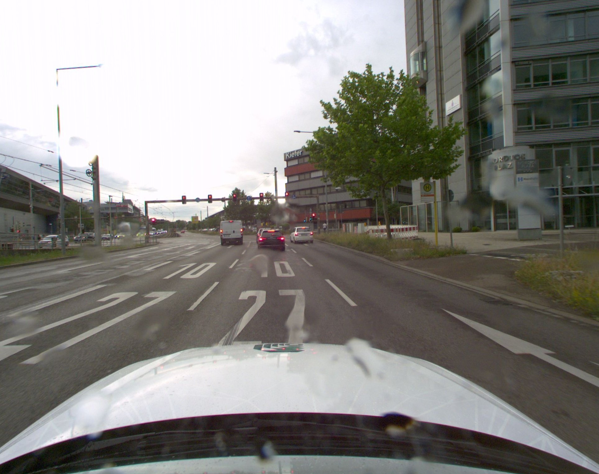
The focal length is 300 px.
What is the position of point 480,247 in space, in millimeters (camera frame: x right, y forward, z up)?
(9058, 16207, -493)

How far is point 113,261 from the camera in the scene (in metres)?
14.3

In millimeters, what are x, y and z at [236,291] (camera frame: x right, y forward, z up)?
(-1527, 7164, -1283)

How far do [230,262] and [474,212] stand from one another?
1078 inches

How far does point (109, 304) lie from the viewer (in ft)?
19.3

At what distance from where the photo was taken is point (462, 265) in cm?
1074

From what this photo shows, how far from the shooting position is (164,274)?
32.7ft

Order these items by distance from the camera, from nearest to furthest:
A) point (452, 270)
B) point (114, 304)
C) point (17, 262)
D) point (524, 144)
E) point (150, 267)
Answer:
1. point (114, 304)
2. point (452, 270)
3. point (150, 267)
4. point (17, 262)
5. point (524, 144)

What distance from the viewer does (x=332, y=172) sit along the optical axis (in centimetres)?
1804

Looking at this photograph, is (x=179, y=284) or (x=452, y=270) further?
(x=452, y=270)

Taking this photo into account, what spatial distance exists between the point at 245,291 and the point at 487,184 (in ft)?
104

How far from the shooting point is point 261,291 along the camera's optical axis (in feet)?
23.6

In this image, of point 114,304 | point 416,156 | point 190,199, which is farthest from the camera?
point 190,199

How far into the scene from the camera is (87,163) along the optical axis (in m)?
21.3

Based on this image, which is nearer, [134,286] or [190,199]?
[134,286]

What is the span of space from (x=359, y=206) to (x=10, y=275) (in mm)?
60978

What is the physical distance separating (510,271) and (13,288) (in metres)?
13.9

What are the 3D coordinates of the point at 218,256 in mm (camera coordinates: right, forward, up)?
(-4386, 15923, -1023)

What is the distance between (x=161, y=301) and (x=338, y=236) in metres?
20.0

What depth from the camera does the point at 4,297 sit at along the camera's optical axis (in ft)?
21.3

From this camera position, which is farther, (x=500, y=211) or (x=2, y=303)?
(x=500, y=211)

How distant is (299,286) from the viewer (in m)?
7.78

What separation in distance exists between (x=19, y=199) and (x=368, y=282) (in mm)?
91798
